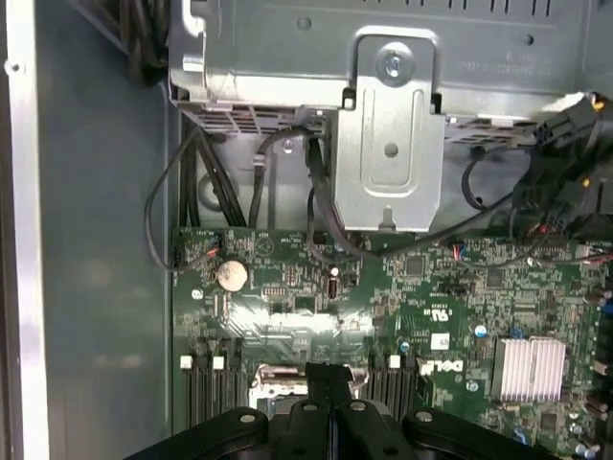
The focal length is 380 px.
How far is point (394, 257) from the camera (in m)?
0.261
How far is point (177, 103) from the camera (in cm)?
17.2
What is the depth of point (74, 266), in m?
0.134
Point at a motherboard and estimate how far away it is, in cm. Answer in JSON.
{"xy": [499, 340], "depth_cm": 26.8}
